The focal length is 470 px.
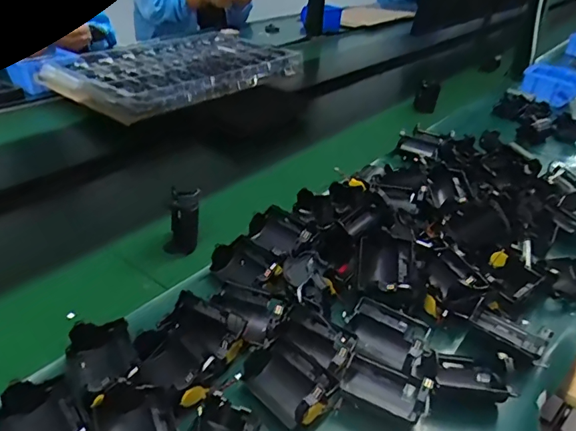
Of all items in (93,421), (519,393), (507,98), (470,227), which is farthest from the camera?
(507,98)

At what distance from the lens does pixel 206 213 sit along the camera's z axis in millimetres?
638

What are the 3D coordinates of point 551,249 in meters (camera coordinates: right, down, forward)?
(0.343, 0.045, 0.613)

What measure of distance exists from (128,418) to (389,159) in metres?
0.611

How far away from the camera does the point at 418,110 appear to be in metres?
1.117

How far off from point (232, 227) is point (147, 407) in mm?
260

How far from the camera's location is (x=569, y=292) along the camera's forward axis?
1.772 ft

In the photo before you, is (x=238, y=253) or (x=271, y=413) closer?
(x=271, y=413)

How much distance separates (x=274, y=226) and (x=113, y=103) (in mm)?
436

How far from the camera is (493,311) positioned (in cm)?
51.0

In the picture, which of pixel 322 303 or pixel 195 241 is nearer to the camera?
pixel 322 303

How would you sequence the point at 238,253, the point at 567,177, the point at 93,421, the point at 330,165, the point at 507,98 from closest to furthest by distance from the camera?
the point at 93,421, the point at 238,253, the point at 567,177, the point at 330,165, the point at 507,98

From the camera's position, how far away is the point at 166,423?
1.182ft

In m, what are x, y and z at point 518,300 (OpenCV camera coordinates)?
(0.245, 0.091, 0.500)

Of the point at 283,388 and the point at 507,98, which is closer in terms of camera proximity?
the point at 283,388

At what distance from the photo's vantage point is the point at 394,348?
0.447 metres

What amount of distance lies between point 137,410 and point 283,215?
0.276 metres

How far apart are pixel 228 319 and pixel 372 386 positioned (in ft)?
0.465

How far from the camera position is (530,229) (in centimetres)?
60.6

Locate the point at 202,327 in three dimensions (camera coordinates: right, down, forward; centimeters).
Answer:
(-7.7, 10.2, 42.7)

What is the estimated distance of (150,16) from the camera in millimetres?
1662

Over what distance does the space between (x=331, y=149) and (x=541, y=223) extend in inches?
14.94

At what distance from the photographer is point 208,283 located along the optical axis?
0.505 m
